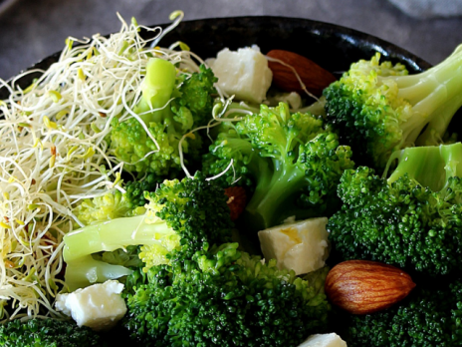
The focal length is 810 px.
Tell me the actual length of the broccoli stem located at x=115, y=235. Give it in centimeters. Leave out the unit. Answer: 2.8
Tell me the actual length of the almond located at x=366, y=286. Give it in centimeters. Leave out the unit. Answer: 2.3
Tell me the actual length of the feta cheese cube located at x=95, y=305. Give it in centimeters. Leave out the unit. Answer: 1.8
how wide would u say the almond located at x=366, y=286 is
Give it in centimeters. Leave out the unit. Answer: 1.3
